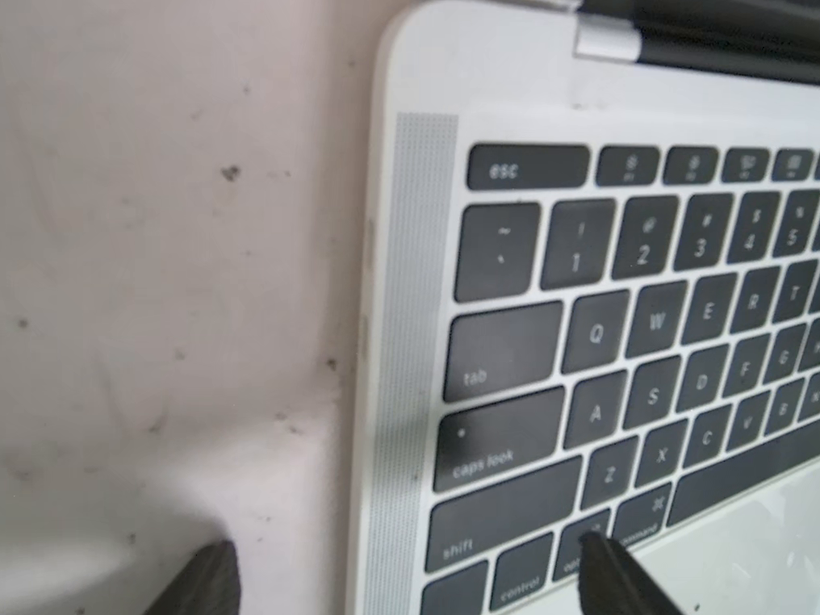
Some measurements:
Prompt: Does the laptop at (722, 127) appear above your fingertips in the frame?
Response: yes

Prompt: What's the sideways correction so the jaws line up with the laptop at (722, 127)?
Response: right: 6.2 cm

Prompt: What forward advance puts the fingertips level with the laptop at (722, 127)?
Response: 4.6 cm

